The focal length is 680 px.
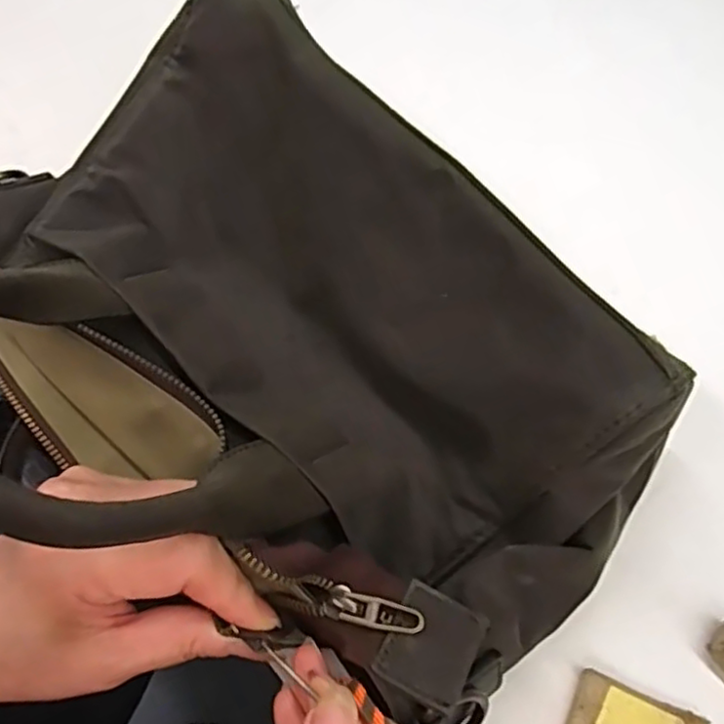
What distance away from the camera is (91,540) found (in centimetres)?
16.4

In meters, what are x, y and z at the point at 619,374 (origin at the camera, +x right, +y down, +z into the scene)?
(0.074, 0.006, 0.211)

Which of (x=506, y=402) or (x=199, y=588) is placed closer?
(x=199, y=588)

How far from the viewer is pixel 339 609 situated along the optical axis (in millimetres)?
200

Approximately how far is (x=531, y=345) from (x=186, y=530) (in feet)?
0.40

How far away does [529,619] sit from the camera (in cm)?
23.1

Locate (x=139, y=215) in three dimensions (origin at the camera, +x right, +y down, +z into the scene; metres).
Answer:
(-0.097, -0.062, 0.294)

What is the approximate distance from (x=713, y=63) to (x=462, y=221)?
0.29 m

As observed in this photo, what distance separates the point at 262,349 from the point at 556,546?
5.32 inches

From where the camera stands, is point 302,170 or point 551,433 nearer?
point 551,433

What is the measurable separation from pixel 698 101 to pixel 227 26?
0.29m

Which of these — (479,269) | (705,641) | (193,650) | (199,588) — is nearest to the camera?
(199,588)

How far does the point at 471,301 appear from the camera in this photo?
9.37 inches

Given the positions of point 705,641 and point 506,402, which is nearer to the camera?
point 506,402

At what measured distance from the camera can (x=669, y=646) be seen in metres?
0.26

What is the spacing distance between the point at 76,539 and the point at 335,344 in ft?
0.48

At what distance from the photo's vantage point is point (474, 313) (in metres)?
0.24

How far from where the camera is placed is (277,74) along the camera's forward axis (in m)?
0.27

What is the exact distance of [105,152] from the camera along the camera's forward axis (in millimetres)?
294

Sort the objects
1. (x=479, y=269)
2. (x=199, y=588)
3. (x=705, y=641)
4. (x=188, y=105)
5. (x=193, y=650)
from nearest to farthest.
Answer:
(x=199, y=588), (x=193, y=650), (x=479, y=269), (x=705, y=641), (x=188, y=105)

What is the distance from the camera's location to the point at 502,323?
0.23 m

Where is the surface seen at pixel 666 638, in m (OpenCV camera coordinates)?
(0.117, 0.109, 0.265)

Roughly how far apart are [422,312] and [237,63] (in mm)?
124
